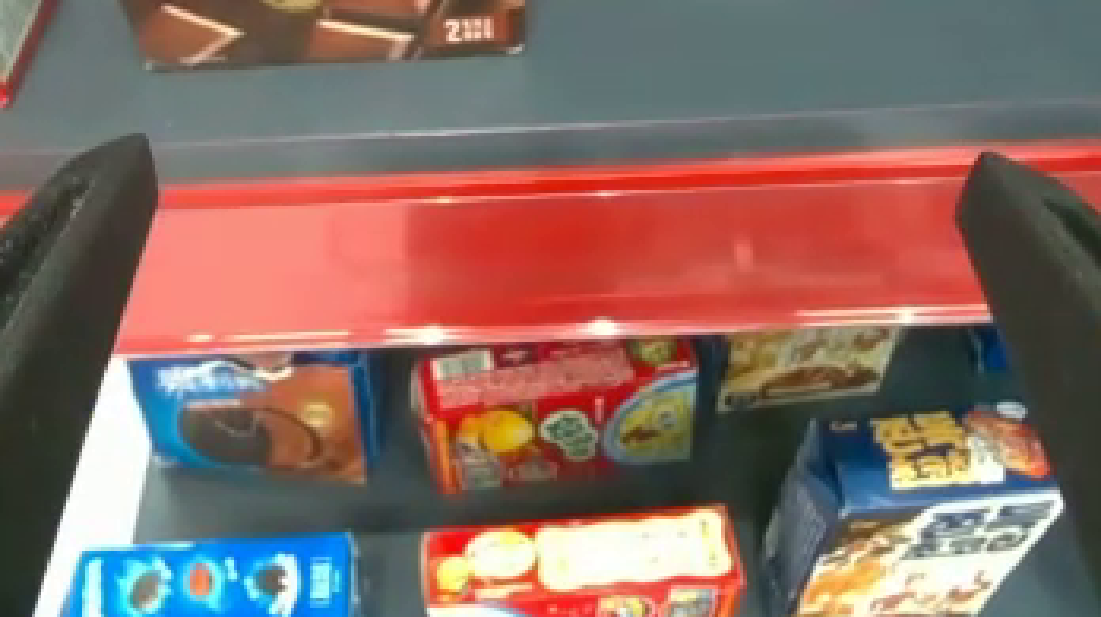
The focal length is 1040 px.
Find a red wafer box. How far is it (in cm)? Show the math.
Pixel: (596, 590)
Edge pixels: (427, 604), (743, 576)
Size in pixels = sqrt((743 - 427)^2 + (604 - 576)^2) = 317 px
Real size: about 13.9 cm
Distance = focal length * real size / size in pixels = 1040 * 13.9 / 317 = 45.6 cm
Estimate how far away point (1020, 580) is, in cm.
51.1
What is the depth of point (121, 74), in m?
0.232
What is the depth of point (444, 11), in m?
0.225
